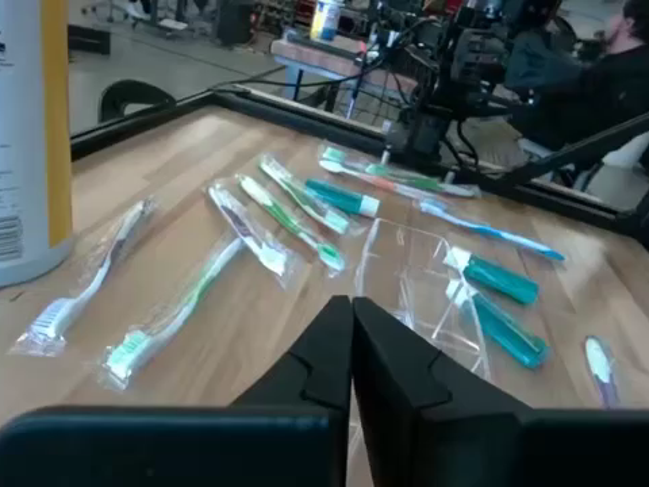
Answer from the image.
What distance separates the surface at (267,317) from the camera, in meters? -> 0.294
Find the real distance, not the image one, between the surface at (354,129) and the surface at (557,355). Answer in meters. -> 0.458
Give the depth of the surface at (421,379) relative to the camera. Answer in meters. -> 0.066
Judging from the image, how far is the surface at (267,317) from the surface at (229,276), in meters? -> 0.048
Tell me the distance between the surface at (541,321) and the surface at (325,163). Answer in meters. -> 0.312
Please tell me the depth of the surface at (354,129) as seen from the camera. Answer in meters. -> 0.689
